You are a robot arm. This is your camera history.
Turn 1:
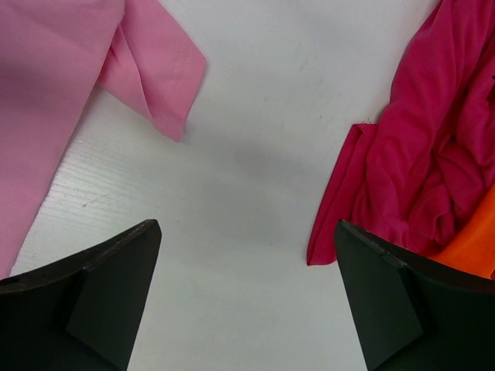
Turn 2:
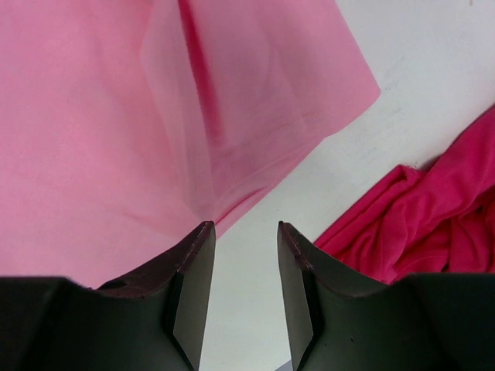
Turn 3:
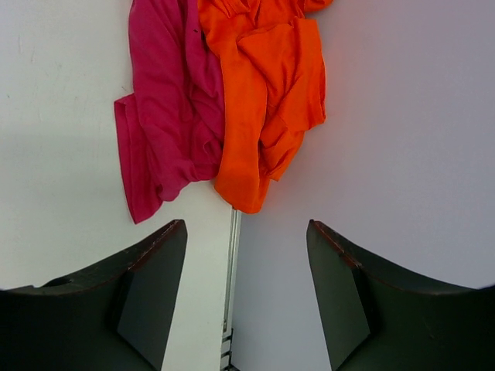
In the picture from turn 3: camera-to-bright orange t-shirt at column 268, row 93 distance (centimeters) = 40.2
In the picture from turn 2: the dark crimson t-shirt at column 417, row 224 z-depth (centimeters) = 27.4
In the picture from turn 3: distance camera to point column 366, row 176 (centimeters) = 40.3
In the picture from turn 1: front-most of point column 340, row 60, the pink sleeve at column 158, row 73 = pink sleeve at column 158, row 73
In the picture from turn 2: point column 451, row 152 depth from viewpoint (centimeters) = 25.0
